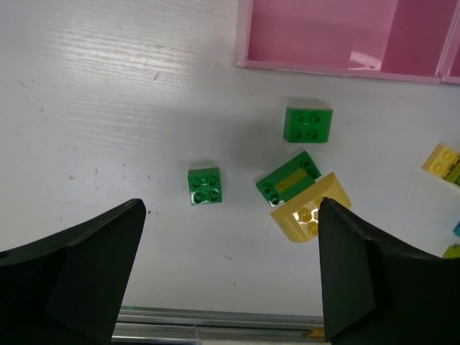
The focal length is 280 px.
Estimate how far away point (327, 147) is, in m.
0.298
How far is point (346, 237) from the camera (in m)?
0.099
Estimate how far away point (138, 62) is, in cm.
25.2
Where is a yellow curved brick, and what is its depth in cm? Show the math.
Pixel: (444, 158)
Opposite edges: (433, 174), (451, 150)
Apparent size = sqrt((451 - 433)^2 + (174 - 150)^2) = 30 px
Real size ≈ 3.1 cm
Distance from the camera = focal length * real size / apparent size = 280 * 3.1 / 30 = 28.9 cm
